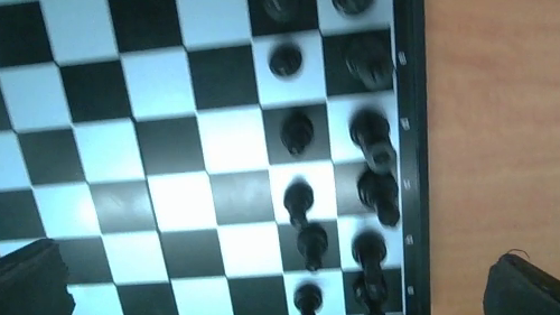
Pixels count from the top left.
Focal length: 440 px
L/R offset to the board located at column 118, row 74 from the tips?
left: 7.9 cm
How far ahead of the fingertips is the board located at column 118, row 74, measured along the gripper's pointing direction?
approx. 12.7 cm
